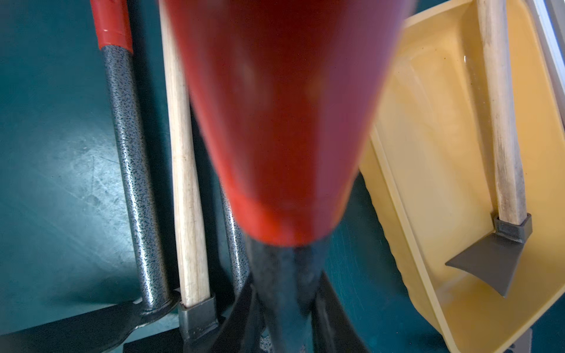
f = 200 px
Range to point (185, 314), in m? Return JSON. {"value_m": 0.186}
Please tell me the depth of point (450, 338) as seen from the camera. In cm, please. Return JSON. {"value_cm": 20.8}
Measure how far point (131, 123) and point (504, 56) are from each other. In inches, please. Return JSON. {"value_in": 15.7}
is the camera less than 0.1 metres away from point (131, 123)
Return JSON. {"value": false}
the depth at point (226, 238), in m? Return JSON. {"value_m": 0.222}
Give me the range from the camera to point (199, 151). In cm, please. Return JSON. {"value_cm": 21.3}
